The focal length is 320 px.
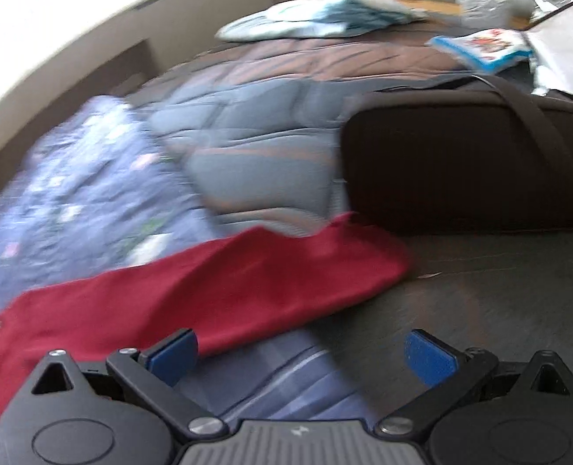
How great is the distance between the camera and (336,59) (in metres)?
0.635

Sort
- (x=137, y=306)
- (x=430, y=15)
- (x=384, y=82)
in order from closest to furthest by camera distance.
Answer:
1. (x=137, y=306)
2. (x=384, y=82)
3. (x=430, y=15)

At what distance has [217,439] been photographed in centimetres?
5.2

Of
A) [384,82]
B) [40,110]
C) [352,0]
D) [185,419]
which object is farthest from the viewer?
[40,110]

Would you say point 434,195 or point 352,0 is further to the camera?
point 352,0

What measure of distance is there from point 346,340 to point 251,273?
0.091 m

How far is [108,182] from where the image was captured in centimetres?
47.1

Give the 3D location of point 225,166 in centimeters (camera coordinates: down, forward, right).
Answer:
(-9.3, 44.8, -8.5)

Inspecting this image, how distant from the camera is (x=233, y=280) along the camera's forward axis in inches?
10.08

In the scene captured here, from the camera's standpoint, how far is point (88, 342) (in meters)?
0.252

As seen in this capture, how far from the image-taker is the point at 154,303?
10.16 inches

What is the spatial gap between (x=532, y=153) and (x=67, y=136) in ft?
3.541

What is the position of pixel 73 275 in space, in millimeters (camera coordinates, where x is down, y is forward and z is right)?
(49, 342, -267)

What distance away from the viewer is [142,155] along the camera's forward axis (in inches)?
18.85

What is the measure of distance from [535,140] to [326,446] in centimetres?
22.9

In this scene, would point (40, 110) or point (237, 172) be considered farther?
point (40, 110)

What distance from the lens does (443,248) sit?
0.258 meters

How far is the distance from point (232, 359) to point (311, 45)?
2.646 ft

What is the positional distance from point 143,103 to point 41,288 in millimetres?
704

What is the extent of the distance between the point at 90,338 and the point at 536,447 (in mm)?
324

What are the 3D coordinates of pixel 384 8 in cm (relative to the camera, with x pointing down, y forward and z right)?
(-60.1, 68.8, 25.0)

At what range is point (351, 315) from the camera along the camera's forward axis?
0.788 feet
